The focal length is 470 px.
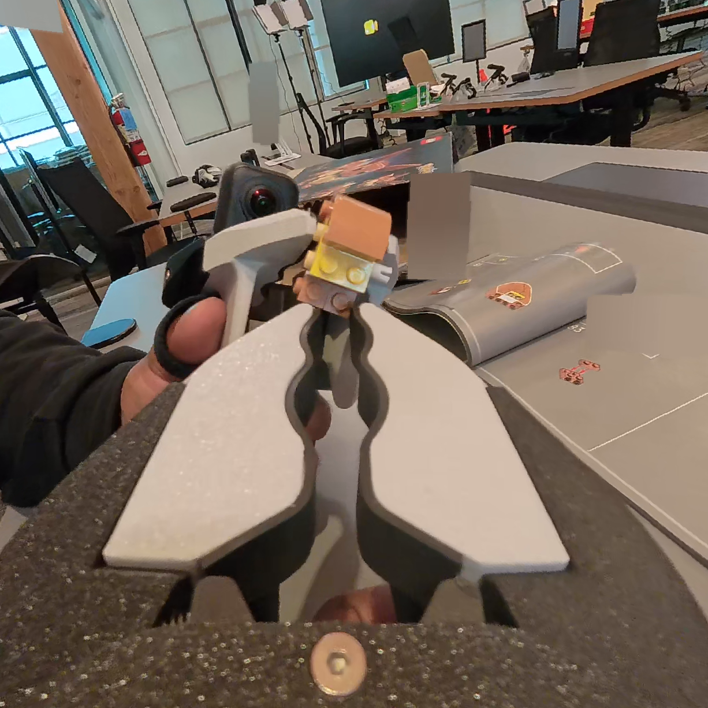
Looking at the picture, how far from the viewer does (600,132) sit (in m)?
2.491

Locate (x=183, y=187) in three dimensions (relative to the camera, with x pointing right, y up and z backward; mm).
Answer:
(-913, 882, -2422)

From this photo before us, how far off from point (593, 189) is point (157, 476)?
0.601 metres

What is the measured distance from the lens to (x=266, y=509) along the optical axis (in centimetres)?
7.0

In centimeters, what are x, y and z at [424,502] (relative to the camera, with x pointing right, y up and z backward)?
(1.1, -2.3, -7.3)

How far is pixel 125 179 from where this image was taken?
8.746 ft

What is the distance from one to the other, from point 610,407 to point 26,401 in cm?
33.4

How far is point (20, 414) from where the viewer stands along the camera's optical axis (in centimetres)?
27.3

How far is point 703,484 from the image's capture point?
202mm

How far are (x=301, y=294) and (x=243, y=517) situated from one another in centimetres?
7.9

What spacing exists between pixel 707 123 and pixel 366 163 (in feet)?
14.062

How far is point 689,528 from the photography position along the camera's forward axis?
0.616 feet

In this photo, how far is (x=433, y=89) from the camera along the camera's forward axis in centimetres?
354.0

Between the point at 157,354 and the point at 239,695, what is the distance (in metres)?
0.152

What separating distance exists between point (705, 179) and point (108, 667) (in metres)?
0.621

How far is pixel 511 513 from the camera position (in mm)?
72

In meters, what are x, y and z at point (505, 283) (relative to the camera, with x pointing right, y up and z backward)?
(0.101, 0.048, -0.317)

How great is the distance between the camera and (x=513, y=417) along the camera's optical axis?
0.090m
